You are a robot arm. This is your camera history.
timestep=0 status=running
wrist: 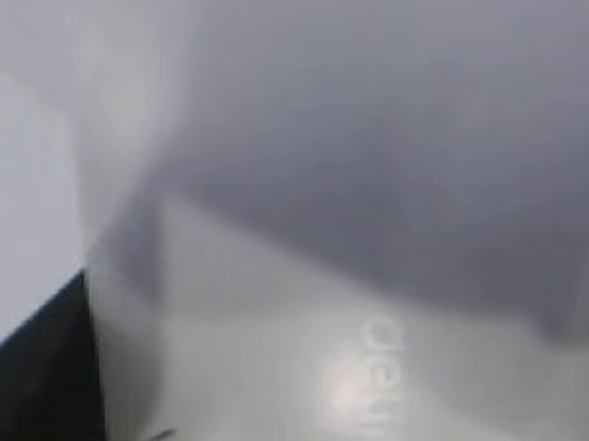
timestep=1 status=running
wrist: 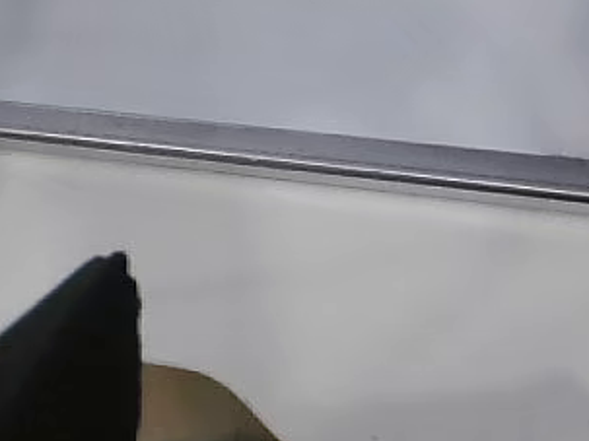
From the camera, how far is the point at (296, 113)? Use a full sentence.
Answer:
The distance from the camera to the point at (296, 113) comes out to 368 millimeters.
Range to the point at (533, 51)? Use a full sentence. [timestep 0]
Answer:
Seen from the camera, the point at (533, 51) lies at a depth of 85 millimeters.
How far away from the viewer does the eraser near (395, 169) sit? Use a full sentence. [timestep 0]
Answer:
The photo places the eraser near (395, 169) at a depth of 91 millimeters.
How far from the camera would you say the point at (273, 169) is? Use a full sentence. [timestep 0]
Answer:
Measured from the camera, the point at (273, 169) is 93 millimeters away.
